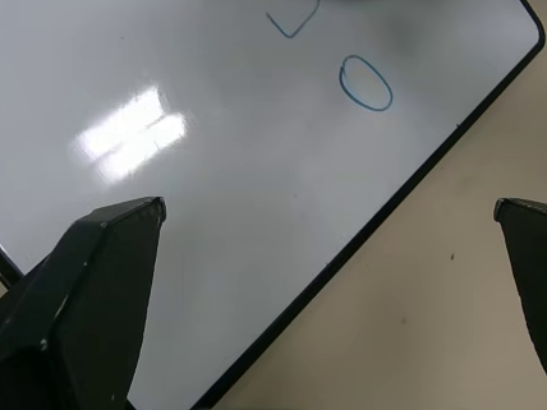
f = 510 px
camera-to-whiteboard located at (76, 15) distance: 16 cm
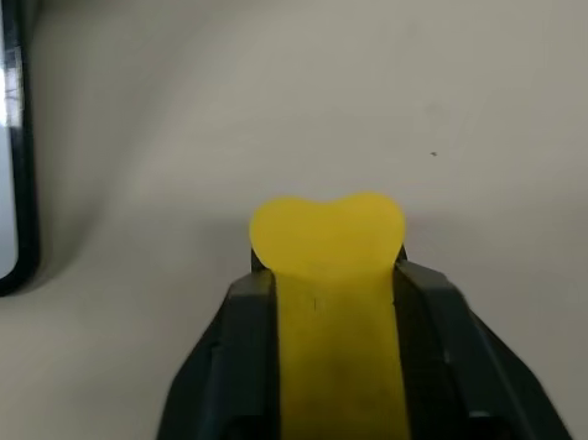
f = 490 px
camera-to-eraser located at (328, 234) distance: 10 cm
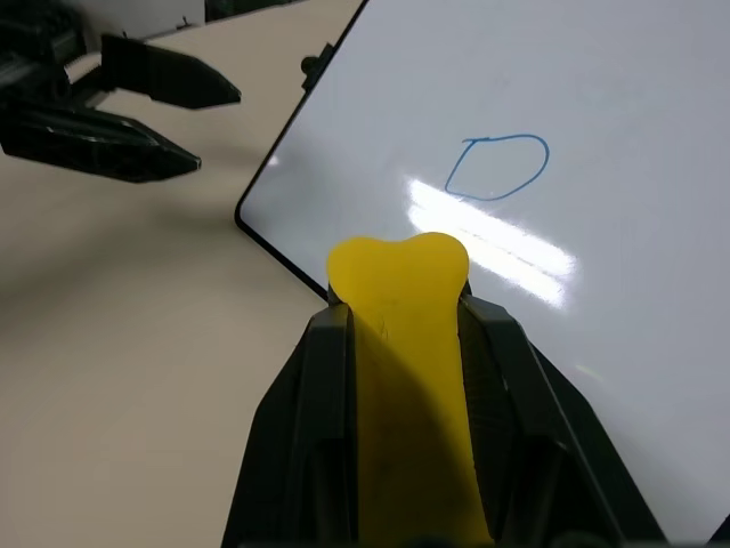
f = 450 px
camera-to-point (691, 364) distance: 16 cm
